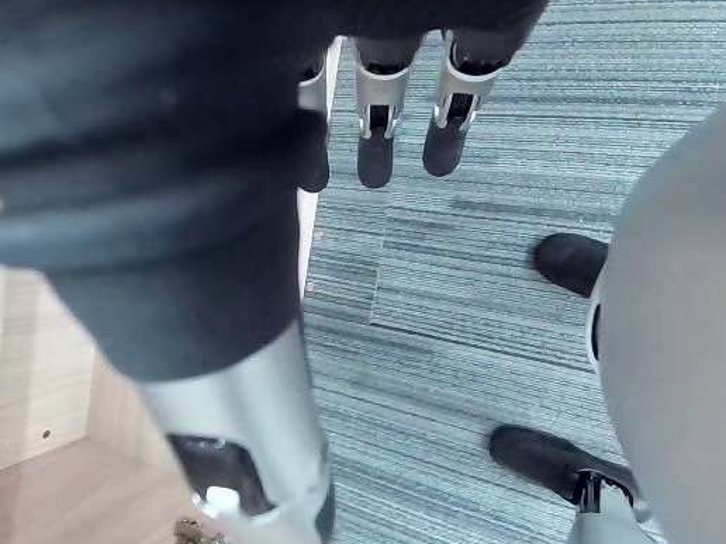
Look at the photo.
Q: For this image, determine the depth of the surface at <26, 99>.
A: Depth: 3.9cm.
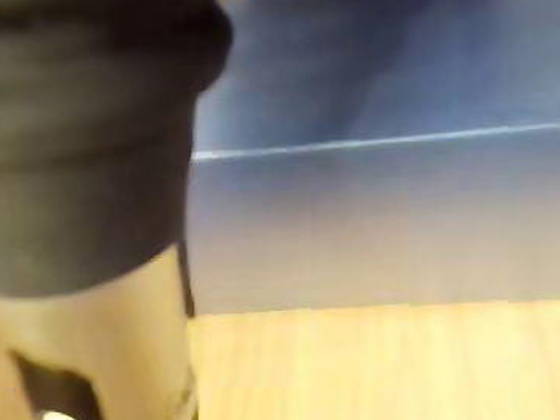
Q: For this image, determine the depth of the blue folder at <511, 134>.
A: Depth: 8.4cm.
